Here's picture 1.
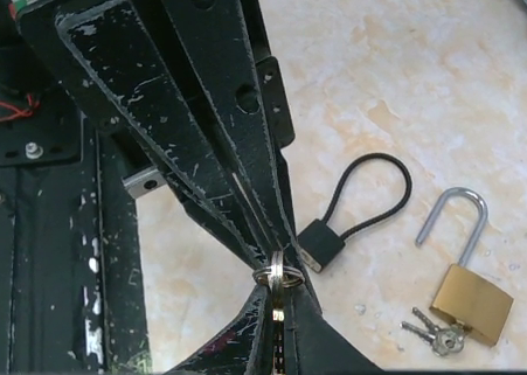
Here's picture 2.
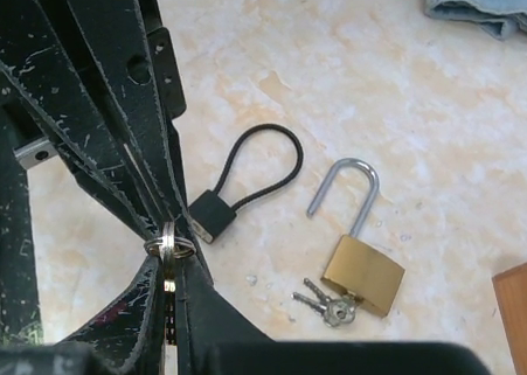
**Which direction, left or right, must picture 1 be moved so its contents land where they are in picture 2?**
Left

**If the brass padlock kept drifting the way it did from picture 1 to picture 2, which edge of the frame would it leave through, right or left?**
Left

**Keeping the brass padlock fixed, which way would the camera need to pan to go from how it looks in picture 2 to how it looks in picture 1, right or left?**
Left

